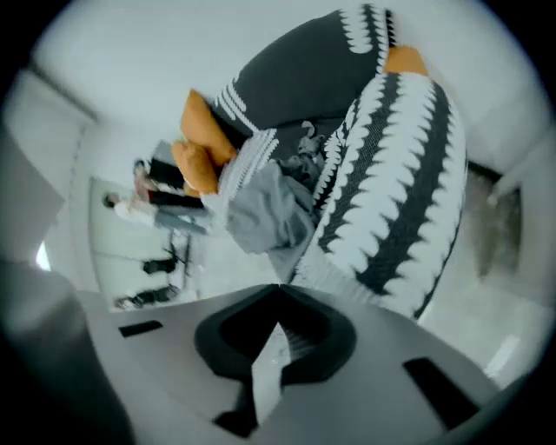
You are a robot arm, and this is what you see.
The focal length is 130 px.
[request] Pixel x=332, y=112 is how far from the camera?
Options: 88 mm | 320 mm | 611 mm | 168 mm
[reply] 320 mm
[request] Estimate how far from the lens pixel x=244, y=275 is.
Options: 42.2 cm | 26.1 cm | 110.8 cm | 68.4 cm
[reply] 110.8 cm
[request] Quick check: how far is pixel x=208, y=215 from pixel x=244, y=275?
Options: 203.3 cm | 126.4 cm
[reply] 126.4 cm
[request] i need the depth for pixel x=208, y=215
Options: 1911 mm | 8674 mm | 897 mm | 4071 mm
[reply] 1911 mm
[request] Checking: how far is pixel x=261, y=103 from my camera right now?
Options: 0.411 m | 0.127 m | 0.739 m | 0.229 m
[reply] 0.411 m
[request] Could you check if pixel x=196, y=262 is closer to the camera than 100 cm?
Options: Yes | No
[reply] No
